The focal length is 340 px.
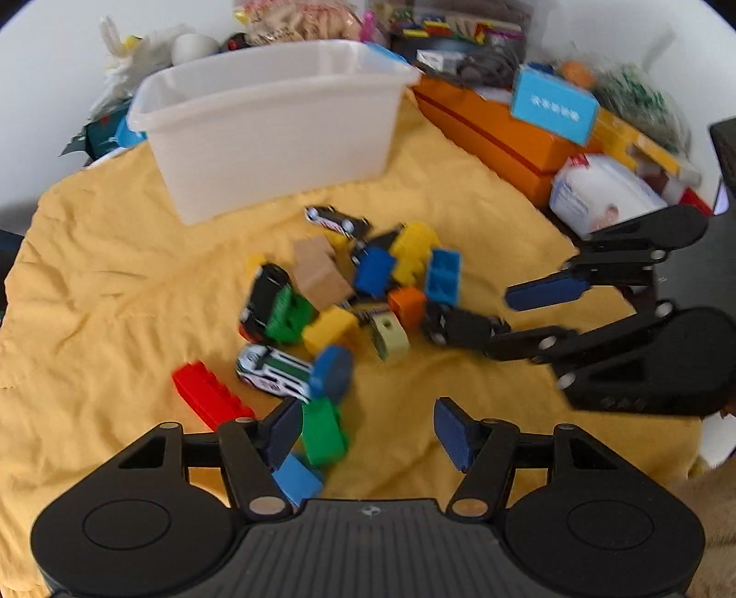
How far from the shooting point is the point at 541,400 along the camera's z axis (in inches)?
8.36

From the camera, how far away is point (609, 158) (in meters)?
0.314

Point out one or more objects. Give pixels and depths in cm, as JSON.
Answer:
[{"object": "white plastic bin", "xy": [276, 120], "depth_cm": 25.1}, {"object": "green block", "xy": [322, 433], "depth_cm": 17.1}, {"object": "tan cardboard box", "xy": [320, 274], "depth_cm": 23.1}, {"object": "yellow brick", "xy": [412, 251], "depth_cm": 25.2}, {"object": "red brick", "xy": [209, 398], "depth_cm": 18.3}, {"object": "white-and-green toy car", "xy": [274, 370], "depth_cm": 20.2}]

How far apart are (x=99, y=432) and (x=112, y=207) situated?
27.6cm

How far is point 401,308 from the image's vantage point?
0.730 feet

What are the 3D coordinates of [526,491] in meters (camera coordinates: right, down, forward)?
(0.095, 0.099, 0.173)

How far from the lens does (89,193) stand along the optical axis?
0.308m

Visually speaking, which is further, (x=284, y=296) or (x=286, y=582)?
(x=284, y=296)

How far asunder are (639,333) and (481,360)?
0.132 m

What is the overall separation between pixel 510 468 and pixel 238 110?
0.295 metres

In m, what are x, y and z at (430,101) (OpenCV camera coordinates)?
(0.101, -0.360, 0.458)

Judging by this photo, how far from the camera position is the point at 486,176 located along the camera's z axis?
0.366 meters

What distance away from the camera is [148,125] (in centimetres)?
18.9

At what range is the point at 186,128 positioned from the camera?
0.216 m

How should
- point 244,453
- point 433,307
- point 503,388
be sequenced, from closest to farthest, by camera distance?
point 244,453 → point 503,388 → point 433,307

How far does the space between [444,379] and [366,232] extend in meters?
0.148

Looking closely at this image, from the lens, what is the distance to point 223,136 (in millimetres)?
241

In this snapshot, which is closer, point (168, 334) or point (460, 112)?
point (168, 334)
